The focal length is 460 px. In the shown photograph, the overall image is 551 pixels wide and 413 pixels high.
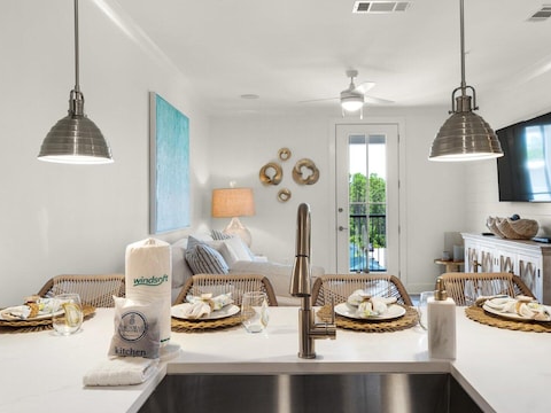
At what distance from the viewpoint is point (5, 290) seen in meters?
1.99

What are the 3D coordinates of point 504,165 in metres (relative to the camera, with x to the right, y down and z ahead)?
(2.37, -0.42, 4.69)

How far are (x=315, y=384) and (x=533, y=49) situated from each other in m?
3.74

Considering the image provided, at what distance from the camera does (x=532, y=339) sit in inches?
50.5

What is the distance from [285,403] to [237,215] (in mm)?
4558

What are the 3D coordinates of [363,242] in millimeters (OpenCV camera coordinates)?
(1178, 484, 6164)

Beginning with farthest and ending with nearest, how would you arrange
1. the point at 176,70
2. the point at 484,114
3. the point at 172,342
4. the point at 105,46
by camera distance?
the point at 484,114
the point at 176,70
the point at 105,46
the point at 172,342

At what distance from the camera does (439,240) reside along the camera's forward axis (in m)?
6.09

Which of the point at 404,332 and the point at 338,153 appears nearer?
the point at 404,332

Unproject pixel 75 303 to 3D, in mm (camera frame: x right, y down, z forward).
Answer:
(-598, 290, 1417)

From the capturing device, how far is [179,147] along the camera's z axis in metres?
4.43

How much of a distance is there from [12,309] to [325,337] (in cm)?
105

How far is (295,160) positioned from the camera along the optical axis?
244 inches

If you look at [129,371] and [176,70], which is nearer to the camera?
[129,371]

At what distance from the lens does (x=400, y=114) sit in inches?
240

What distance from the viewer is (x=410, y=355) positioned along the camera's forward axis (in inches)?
46.1

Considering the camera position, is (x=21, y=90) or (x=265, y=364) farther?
(x=21, y=90)

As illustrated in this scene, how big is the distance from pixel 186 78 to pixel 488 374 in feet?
13.8

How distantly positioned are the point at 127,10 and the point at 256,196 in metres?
3.47

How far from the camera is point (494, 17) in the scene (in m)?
3.09

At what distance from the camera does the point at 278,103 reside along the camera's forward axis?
573cm

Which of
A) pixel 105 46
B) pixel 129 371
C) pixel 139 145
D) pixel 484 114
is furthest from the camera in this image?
pixel 484 114

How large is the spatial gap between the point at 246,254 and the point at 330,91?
1990 millimetres
